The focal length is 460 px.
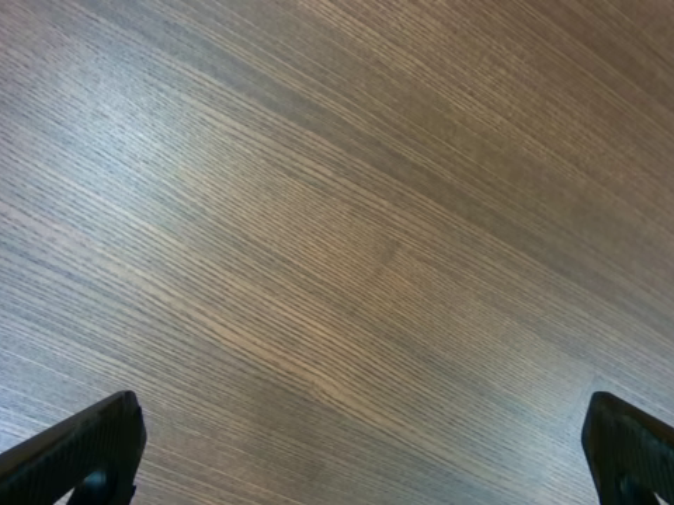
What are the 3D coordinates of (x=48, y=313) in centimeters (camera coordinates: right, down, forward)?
(-14.3, 3.0, 23.5)

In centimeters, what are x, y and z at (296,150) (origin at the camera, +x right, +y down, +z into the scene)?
(-2.2, -5.6, 25.5)

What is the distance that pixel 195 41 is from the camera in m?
0.244

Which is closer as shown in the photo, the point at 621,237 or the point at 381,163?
the point at 381,163

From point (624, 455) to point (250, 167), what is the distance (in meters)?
0.215

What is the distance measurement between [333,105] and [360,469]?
0.690 ft

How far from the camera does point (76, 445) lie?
0.077 m

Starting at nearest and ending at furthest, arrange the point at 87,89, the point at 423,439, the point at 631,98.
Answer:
1. the point at 87,89
2. the point at 423,439
3. the point at 631,98

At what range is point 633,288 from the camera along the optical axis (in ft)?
0.973

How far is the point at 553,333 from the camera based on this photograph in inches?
11.27

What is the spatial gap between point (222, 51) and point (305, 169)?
0.076 meters

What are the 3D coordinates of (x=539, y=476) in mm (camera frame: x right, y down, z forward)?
(132, 146, 287)

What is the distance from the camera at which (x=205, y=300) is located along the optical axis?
24.8cm

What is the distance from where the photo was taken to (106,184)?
239mm

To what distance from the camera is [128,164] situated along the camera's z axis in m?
0.240

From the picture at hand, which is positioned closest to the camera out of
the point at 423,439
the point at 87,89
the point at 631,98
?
the point at 87,89

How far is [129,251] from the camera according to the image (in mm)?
241

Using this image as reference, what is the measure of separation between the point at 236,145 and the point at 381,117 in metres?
0.083

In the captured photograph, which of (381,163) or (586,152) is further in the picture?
(586,152)

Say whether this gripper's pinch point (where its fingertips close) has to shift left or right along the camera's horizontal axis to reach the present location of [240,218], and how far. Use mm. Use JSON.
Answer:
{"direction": "left", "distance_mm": 57}

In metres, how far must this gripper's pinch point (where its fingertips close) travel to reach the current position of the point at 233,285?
0.168

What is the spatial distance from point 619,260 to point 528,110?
11.9 cm

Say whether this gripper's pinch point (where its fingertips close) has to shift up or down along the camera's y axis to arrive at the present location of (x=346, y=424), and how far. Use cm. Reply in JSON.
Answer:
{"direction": "down", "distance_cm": 6.5}

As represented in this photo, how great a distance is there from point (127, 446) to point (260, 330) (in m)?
0.161

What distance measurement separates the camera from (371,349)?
0.868ft

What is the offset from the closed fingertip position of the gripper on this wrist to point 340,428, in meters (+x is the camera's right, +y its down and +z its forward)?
(-0.003, 0.068, 0.168)
